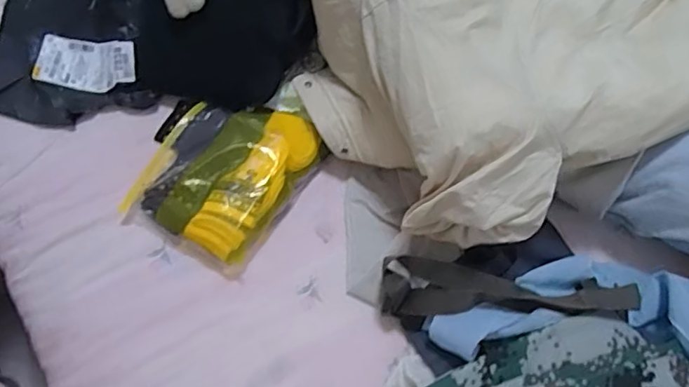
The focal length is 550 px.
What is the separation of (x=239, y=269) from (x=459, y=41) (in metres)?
0.412

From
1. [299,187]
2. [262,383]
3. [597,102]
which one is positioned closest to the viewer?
[597,102]

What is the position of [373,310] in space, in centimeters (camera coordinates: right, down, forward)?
(3.9, 15.8, 74.6)

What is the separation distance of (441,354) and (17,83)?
28.89 inches

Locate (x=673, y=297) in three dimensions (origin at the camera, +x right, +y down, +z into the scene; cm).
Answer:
(41.3, 13.0, 69.3)

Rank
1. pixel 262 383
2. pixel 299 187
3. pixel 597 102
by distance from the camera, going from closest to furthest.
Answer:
pixel 597 102
pixel 262 383
pixel 299 187

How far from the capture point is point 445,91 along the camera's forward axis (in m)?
0.631

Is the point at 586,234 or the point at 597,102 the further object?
the point at 586,234

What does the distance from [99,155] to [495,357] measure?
0.613 m

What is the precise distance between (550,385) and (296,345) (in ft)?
1.038

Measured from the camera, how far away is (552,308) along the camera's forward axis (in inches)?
26.09

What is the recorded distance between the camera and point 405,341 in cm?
72.4

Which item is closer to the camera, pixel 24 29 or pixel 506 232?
pixel 506 232

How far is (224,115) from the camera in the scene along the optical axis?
79.7 cm

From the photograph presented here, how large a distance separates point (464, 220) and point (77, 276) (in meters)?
0.522

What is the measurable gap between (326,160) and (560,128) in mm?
336

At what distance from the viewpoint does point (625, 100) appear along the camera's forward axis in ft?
2.096

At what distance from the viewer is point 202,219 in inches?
28.90

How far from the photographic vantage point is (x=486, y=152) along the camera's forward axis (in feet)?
2.044

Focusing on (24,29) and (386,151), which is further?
(24,29)

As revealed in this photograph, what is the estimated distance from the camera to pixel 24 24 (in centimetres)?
86.5

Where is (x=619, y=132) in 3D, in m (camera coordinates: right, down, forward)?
(0.318, -0.071, 0.639)

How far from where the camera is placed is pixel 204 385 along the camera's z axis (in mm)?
709
